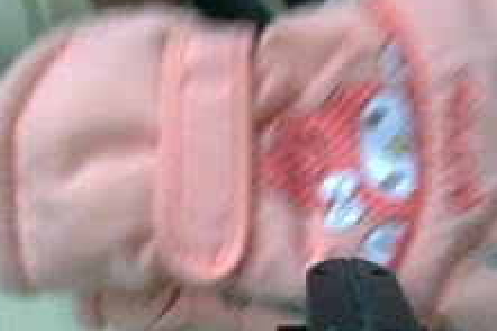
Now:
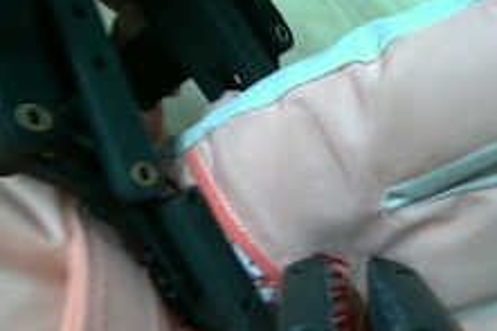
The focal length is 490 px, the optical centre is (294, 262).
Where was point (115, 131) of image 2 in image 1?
moved
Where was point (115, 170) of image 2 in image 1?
moved
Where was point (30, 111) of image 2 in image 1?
moved
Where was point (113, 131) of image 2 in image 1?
moved
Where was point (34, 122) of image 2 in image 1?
moved
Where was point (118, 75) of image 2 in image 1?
moved
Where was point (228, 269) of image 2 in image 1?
moved
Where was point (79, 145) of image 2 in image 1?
moved
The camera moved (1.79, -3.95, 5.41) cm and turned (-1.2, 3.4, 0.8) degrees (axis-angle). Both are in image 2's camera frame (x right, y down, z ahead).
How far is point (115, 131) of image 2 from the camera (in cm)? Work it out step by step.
Match in image 1: it moved, so can't triangulate
Estimated depth: about 10.1 cm
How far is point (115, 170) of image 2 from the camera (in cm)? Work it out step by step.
Match in image 1: it moved, so can't triangulate
Estimated depth: about 10.1 cm
